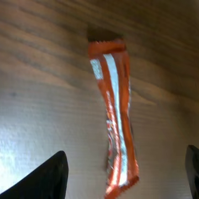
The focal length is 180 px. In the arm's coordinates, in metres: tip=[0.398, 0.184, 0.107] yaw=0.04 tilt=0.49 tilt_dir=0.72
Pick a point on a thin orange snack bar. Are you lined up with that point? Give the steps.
Thin orange snack bar: pixel (115, 110)
Spot straight below the gripper: (82, 117)
Offset right in the image: about 0.036 m
Offset up in the image: about 0.008 m
Image right, in the arm's axes = (cos(yaw), sin(yaw)) = (cos(0.04), sin(0.04)) = (0.999, 0.040)
Image up, in the arm's axes = (-sin(yaw), cos(yaw)) = (-0.040, 0.999)
Move = offset right * image right + offset up * image up = 0.036 * (0.999, 0.040) + 0.008 * (-0.040, 0.999) = (0.036, 0.009) m
Target = tip + move = (0.398, 0.184) + (0.036, 0.009) = (0.434, 0.193) m
Length of the move = sqrt(0.036^2 + 0.009^2) = 0.037 m
Lined up (within 0.02 m)? 0.037 >= 0.02, so no
